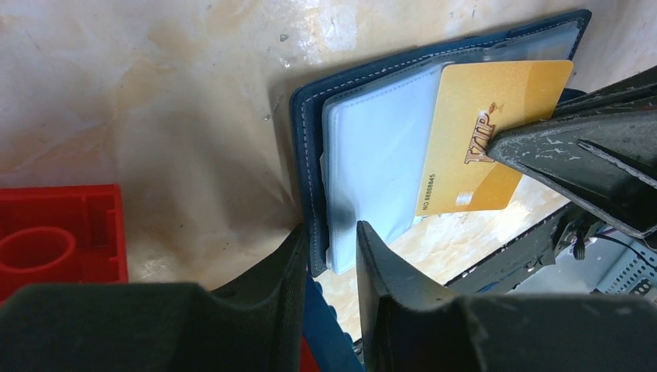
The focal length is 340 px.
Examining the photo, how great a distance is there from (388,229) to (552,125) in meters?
0.088

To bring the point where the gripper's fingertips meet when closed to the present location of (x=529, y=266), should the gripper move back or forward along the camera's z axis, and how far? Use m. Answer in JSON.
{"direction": "forward", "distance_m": 0.216}

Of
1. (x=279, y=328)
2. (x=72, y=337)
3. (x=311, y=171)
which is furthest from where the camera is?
(x=311, y=171)

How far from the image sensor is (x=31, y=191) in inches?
3.26

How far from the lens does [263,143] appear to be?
11.9cm

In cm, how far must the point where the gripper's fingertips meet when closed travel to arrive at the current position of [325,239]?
1.0

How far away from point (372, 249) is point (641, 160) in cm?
12.9

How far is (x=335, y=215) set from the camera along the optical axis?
0.142m

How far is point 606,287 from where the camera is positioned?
0.724 metres

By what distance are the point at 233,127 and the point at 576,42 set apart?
0.177 meters

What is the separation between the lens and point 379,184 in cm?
14.8

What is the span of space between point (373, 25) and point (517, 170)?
100mm

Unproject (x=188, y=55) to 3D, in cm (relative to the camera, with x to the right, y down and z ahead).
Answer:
(-4.0, -3.6, 9.1)

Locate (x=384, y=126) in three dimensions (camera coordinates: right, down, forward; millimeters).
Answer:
(19, -23, 129)

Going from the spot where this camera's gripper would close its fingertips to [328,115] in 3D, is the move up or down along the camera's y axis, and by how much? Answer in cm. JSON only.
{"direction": "up", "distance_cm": 4.3}

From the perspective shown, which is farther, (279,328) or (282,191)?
(282,191)

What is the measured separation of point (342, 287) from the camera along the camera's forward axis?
0.210 meters

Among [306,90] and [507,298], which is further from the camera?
[306,90]

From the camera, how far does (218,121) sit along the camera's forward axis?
10.6cm

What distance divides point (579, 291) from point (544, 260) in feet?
1.340

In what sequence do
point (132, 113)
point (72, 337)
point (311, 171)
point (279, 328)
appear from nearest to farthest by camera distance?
point (72, 337) → point (279, 328) → point (132, 113) → point (311, 171)

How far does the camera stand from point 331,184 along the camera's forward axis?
0.131 m

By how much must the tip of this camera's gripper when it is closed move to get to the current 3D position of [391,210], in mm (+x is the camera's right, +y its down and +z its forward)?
(28, -7, 17)

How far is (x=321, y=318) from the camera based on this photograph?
157 millimetres

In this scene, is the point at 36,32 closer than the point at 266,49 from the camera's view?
Yes

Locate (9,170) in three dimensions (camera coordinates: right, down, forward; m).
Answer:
(-0.085, -0.004, 0.086)

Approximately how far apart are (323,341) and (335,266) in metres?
0.034
